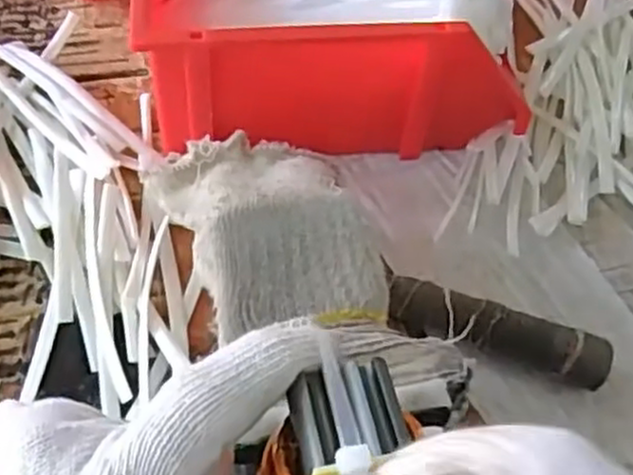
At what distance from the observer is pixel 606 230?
1.611 feet

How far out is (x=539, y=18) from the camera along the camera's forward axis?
0.600 m

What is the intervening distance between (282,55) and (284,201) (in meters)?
0.120

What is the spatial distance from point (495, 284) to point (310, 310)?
188 millimetres

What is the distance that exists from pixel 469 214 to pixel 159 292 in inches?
7.87

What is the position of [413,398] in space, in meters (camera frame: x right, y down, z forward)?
(0.035, 0.058, 0.277)

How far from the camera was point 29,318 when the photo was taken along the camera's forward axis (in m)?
0.422

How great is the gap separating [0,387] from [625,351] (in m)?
0.348

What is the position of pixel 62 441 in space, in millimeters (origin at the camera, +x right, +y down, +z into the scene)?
(-69, 55, 205)

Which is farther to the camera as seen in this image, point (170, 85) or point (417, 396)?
point (170, 85)

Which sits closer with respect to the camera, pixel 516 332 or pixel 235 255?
pixel 235 255

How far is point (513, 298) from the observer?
0.459 m

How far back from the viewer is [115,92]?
530mm

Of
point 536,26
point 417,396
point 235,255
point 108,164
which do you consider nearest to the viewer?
point 417,396

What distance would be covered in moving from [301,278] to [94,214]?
0.571 feet

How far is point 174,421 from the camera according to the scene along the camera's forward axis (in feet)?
0.654

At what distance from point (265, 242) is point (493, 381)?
0.173 metres

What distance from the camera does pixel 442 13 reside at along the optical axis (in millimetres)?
432

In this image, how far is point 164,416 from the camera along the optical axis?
200mm

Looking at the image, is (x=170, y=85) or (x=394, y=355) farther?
(x=170, y=85)

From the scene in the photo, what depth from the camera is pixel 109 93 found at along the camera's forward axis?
52.7 centimetres

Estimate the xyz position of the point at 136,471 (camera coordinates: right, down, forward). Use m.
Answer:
(-0.046, 0.059, 0.194)

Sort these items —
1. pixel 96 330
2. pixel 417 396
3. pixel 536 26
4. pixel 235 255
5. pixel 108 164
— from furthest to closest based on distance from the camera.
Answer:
pixel 536 26 → pixel 108 164 → pixel 96 330 → pixel 235 255 → pixel 417 396
